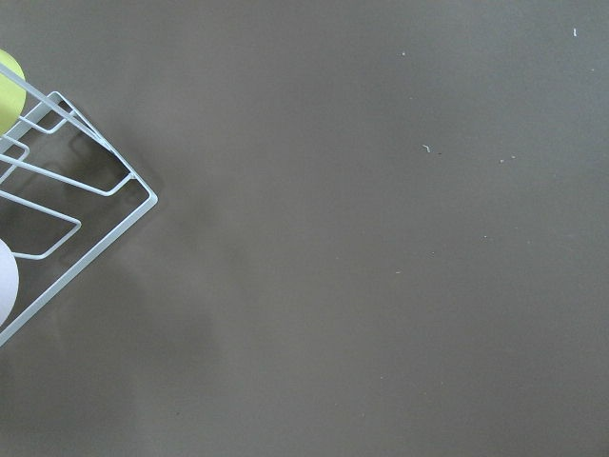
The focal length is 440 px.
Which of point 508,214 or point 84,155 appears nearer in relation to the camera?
point 508,214

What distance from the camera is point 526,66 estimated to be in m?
0.375

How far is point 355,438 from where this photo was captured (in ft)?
1.090

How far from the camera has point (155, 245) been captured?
36.6cm

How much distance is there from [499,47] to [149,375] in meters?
0.398

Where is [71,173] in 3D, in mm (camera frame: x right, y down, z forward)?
(-200, -49, 379)

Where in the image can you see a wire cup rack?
[67,191]

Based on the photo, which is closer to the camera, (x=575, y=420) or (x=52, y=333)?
(x=575, y=420)

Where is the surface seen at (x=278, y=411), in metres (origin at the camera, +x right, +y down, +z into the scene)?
(-0.020, 0.138, 0.338)

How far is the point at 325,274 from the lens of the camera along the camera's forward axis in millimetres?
354

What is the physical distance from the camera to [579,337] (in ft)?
1.101

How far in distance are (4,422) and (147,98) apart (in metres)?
0.288

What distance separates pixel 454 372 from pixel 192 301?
21.1cm

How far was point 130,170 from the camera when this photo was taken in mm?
369

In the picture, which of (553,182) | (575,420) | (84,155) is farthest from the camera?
(84,155)

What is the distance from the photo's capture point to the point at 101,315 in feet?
1.176

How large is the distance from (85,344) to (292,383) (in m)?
0.170

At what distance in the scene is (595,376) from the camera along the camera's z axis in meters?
0.330
